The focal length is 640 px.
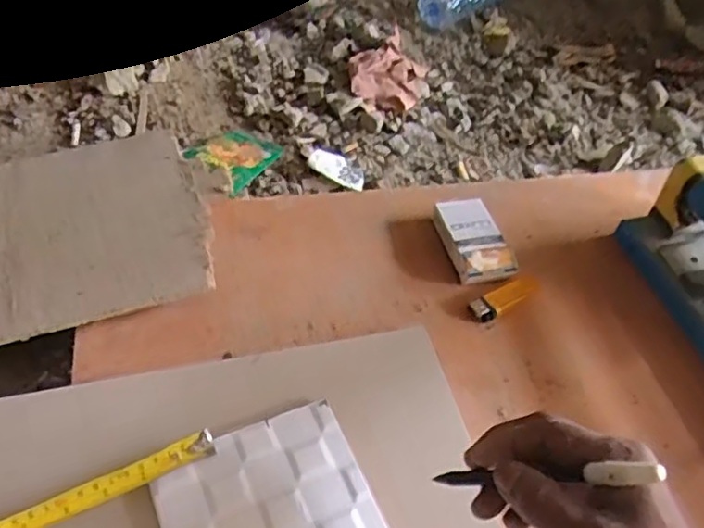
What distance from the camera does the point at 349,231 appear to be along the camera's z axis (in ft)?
2.099

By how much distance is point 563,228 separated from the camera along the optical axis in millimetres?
668

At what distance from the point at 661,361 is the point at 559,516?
30.6cm

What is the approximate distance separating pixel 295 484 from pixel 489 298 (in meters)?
0.246

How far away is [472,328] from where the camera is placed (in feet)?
1.895

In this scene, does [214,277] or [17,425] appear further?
[214,277]

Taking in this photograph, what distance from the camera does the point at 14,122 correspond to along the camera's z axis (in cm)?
74.2

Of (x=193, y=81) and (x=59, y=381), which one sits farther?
(x=193, y=81)

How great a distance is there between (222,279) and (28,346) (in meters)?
0.176

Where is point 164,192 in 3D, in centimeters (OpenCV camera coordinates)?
(-18.1, -6.9, 62.2)

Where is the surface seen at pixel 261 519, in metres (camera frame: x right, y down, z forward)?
(-0.061, 0.173, 0.436)

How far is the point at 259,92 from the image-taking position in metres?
0.830

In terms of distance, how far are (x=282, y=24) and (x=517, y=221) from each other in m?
0.477

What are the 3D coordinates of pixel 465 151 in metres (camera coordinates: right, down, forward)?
(0.140, -0.139, 0.795)

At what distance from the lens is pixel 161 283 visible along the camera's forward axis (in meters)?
0.550

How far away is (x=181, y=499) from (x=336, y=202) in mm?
338

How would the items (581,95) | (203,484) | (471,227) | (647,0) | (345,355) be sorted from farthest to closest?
(647,0)
(581,95)
(471,227)
(345,355)
(203,484)

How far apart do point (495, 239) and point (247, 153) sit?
0.298m

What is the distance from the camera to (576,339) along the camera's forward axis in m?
0.578

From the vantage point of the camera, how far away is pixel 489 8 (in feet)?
3.306

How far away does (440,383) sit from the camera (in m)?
0.523

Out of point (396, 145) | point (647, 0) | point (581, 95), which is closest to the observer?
point (396, 145)

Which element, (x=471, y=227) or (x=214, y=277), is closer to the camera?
(x=214, y=277)
